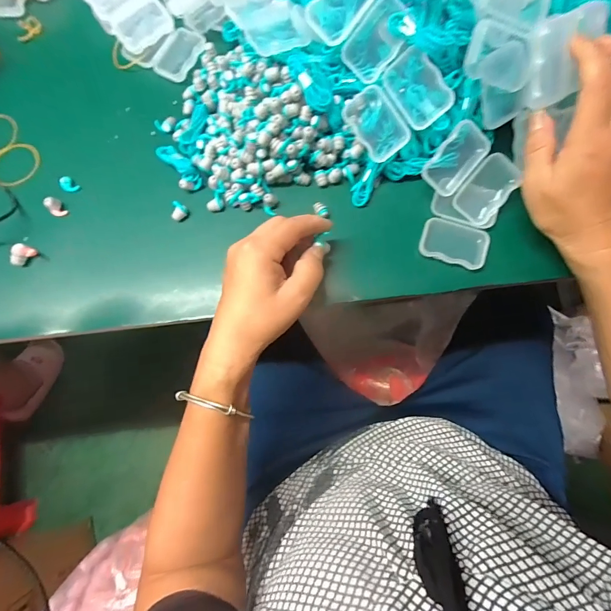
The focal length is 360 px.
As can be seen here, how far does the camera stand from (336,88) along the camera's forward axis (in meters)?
0.312

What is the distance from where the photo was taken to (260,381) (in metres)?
0.440

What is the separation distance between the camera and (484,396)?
445mm

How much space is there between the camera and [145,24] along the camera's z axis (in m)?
0.363

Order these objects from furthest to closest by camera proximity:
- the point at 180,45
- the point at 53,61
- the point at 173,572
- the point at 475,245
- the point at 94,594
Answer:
the point at 94,594 > the point at 53,61 > the point at 180,45 > the point at 475,245 > the point at 173,572

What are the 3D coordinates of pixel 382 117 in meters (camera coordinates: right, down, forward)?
(0.067, -0.164, 0.317)

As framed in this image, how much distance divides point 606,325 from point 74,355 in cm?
114.9

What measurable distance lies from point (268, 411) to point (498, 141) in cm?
36.8

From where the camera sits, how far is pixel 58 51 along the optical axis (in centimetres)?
40.7

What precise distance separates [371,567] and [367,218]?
275 mm

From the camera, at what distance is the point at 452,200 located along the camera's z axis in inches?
12.56

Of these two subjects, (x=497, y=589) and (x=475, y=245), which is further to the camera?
(x=475, y=245)

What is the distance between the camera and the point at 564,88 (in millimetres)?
272

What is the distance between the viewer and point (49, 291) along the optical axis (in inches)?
13.38

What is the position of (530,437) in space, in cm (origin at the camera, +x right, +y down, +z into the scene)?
(25.4, 15.0, 41.0)

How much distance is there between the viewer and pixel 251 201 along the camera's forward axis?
331 mm

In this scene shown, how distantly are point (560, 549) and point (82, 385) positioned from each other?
110.3 cm

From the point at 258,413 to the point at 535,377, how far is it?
358mm

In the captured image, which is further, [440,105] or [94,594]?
[94,594]

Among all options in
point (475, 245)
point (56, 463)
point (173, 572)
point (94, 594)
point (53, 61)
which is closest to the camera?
point (173, 572)

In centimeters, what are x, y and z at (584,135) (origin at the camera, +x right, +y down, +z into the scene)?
(19.4, -11.8, 25.2)

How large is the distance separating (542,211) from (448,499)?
0.230 metres
